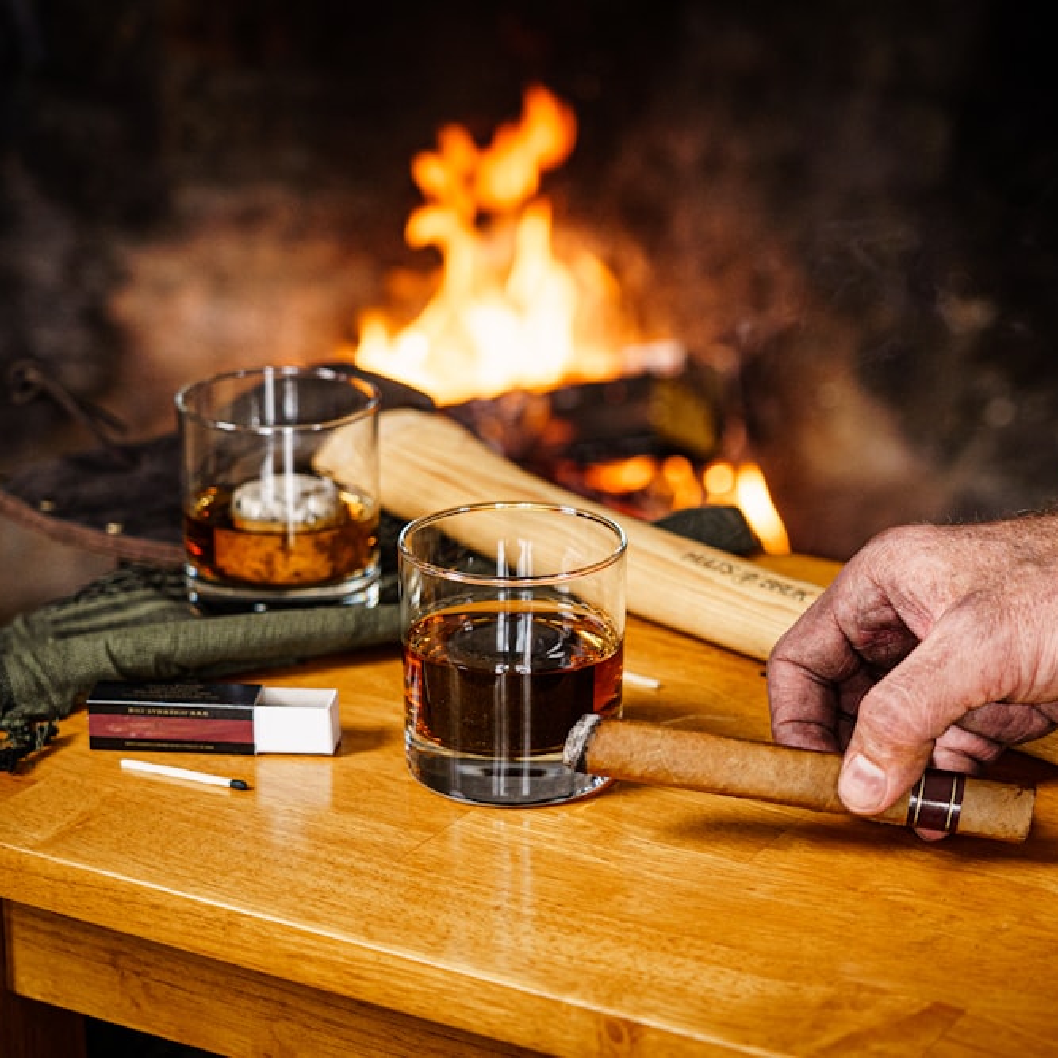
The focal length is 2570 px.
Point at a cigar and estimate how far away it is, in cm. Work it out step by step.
Pixel: (787, 776)
Edge pixels: (568, 741), (1031, 817)
Span in the image = √((1031 - 568)² + (817 - 741)²) = 469 px
Actual span ≈ 14.3 cm
Distance from the camera = focal length · actual span / span in the image = 2570 · 14.3 / 469 = 78.4 cm
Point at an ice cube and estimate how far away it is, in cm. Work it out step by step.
Pixel: (286, 503)
Edge pixels: (230, 508), (338, 500)
Span in the image = √((338 - 230)² + (508 - 500)²) = 108 px
Actual span ≈ 4.0 cm
Distance from the camera = focal length · actual span / span in the image = 2570 · 4.0 / 108 = 95.2 cm
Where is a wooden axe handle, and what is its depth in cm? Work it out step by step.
Pixel: (651, 552)
Edge pixels: (378, 432), (790, 625)
Span in the image = √((790 - 378)² + (625 - 432)²) = 455 px
Actual span ≈ 16.9 cm
Distance from the camera = focal length · actual span / span in the image = 2570 · 16.9 / 455 = 95.5 cm
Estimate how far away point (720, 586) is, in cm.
93.2
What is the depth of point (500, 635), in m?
0.824
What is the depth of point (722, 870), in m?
0.783
